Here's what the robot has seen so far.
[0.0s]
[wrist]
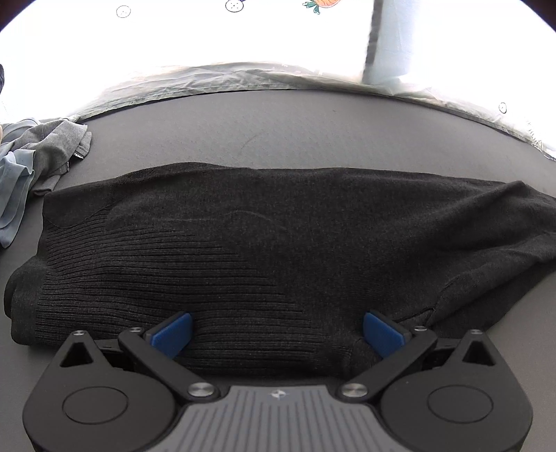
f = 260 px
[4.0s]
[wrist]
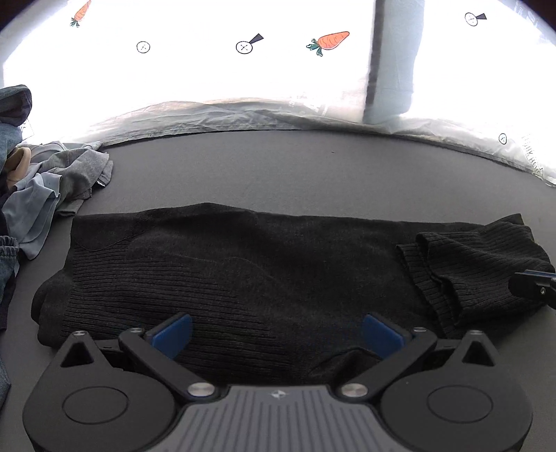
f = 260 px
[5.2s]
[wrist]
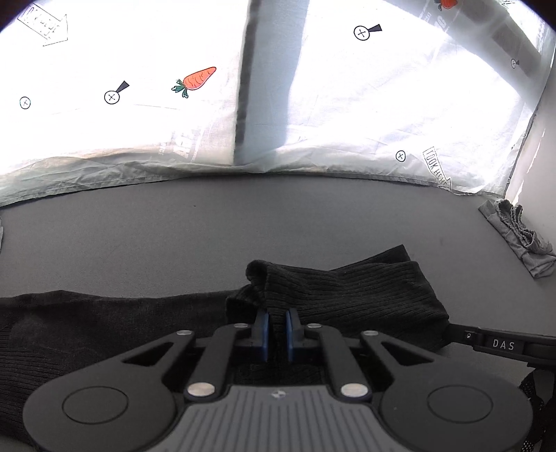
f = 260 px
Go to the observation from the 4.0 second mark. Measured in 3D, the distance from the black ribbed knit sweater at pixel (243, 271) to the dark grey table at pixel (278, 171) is 18.2 centimeters.
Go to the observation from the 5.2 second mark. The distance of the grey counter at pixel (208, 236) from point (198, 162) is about 17.7 centimeters.
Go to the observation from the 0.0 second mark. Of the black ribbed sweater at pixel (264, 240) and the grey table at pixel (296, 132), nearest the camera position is the black ribbed sweater.
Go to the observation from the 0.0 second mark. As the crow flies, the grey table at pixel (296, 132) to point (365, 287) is 21.0 centimeters.
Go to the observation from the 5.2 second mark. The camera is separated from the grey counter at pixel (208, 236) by 32.0 centimeters.
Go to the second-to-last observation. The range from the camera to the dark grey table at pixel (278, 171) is 33.5 centimeters.
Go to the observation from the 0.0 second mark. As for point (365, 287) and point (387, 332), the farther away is point (365, 287).
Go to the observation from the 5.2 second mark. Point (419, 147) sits 49.8 centimeters from the camera.
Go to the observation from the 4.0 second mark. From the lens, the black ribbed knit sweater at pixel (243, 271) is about 20.5 centimeters away.
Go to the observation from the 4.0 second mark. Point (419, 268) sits 20.5 centimeters from the camera.
